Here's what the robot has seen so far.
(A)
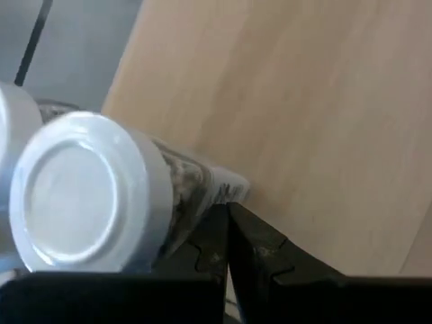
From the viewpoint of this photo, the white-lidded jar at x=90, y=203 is 0.069 metres away.
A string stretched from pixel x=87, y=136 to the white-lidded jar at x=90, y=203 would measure 0.017 metres.
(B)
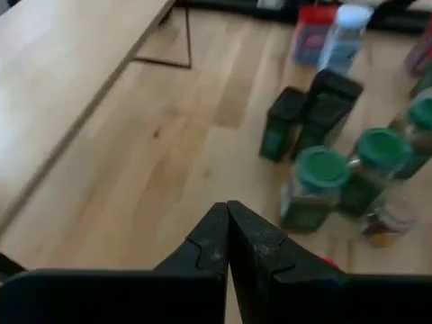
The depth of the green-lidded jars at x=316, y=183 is 0.253 metres.
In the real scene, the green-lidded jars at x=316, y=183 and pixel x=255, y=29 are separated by 0.453 metres, point to point.
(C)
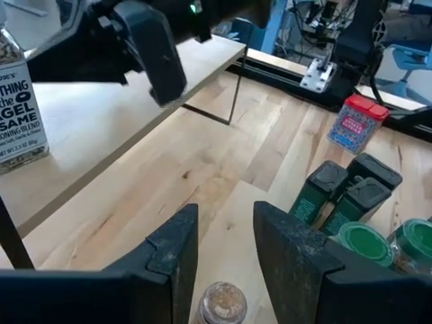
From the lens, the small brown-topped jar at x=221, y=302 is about 0.244 metres away.
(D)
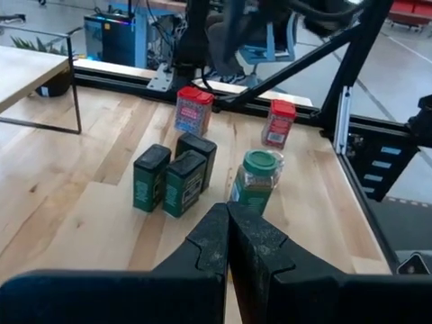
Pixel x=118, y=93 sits 0.707 metres from the camera.
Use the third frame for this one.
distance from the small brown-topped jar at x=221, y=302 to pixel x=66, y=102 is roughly 0.229 metres
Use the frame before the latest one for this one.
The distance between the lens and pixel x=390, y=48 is 1.928 metres.
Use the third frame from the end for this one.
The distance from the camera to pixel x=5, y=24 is 0.337 metres.
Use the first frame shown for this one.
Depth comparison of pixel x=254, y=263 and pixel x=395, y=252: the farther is pixel x=395, y=252.
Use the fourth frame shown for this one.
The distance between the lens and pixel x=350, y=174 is 0.591 metres.
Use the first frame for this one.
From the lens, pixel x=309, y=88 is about 0.159 metres away.
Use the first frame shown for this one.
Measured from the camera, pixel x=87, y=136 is 0.070 metres away.
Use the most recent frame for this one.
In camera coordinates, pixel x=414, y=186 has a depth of 2.328 metres.
